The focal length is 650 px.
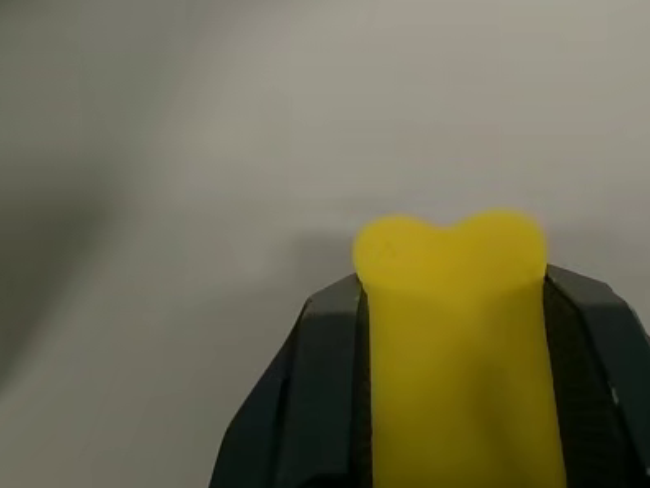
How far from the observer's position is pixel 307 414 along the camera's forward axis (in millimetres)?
66

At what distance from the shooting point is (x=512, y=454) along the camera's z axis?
0.079 meters

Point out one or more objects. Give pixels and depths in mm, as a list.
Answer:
- eraser (453,401): 83 mm

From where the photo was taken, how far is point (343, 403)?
0.066 metres

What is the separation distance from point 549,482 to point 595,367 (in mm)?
18

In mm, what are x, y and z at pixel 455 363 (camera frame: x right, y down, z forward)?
(17, 16, 85)

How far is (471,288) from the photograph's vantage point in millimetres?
91

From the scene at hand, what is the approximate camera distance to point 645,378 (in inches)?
2.58

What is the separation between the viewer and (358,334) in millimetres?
79

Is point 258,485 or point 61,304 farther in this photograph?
point 61,304

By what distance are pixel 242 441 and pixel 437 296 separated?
0.118 ft

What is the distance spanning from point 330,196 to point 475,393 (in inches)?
1.94

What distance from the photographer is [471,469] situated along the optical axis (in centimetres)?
7.9

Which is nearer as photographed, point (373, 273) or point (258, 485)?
point (258, 485)

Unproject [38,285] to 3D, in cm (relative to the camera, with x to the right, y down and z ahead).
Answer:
(-4.7, 0.7, 11.2)

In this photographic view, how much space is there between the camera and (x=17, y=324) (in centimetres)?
10.9
